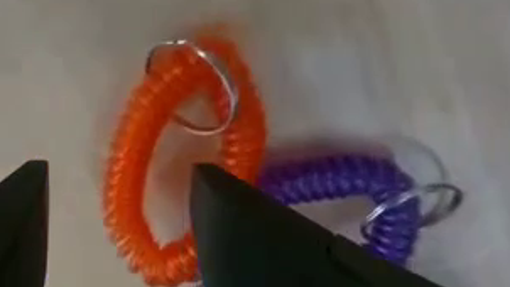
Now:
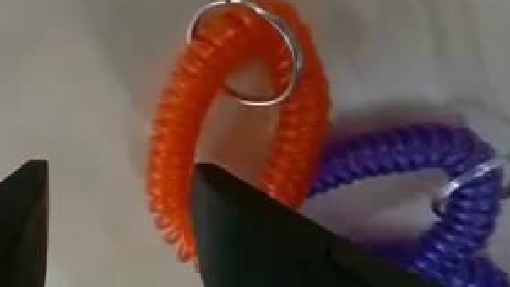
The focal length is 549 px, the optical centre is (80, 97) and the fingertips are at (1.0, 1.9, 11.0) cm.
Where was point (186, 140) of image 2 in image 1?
[139, 163]
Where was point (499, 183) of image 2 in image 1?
[417, 211]
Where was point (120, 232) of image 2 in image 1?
[79, 245]
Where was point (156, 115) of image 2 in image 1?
[112, 139]
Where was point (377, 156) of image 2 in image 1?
[310, 182]
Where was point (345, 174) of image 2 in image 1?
[281, 198]
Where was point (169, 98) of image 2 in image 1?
[125, 125]
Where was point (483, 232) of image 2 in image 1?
[403, 254]
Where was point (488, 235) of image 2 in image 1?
[408, 257]
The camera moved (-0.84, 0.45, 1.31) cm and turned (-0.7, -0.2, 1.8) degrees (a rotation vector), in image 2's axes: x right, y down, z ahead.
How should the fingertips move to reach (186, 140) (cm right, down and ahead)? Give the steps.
In image 1: (139, 163)
Lens distortion: small
With the camera's turn undone = (139, 163) rotated by (0.7, 0.2, -1.8) degrees = (143, 154)
Parallax in x = 143 - 186 = -43 px
Pixels from centre = 143 - 80 = 63 px
Depth = (focal length × move right - pixels from centre × move ahead) / parallax = (549 × (-0.84) - 63 × 1.31) / (-43) = (-461.16 - 82.53) / (-43) = -543.69 / (-43) = 12.6 cm
Right of the camera = (x - centre x) × depth / focal length = (186 - 80) × 12.6 / 549 = 2.4 cm
Down from the camera = (y - centre y) × depth / focal length = (140 - 97) × 12.6 / 549 = 1.0 cm
Offset = (right, down, depth) - fingertips = (2.4, 1.0, 12.6) - (1.0, 1.9, 11.0) = (1.4, -0.9, 1.6) cm
Between the fingers? no
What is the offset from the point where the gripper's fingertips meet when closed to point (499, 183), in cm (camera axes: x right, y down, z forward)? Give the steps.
In image 1: (417, 211)
Lens distortion: small
With the camera's turn undone = (417, 211) rotated by (0.7, 0.2, -1.8) degrees = (422, 194)
Parallax in x = 422 - 499 = -77 px
Pixels from centre = 422 - 80 = 342 px
Depth = (focal length × move right - pixels from centre × move ahead) / parallax = (549 × (-0.84) - 342 × 1.31) / (-77) = (-461.16 - 448.02) / (-77) = -909.18 / (-77) = 11.8 cm
Right of the camera = (x - centre x) × depth / focal length = (499 - 80) × 11.8 / 549 = 9.0 cm
Down from the camera = (y - centre y) × depth / focal length = (183 - 97) × 11.8 / 549 = 1.8 cm
Offset = (right, down, depth) - fingertips = (9.0, 1.8, 11.8) - (1.0, 1.9, 11.0) = (8.0, -0.1, 0.8) cm
Between the fingers? no
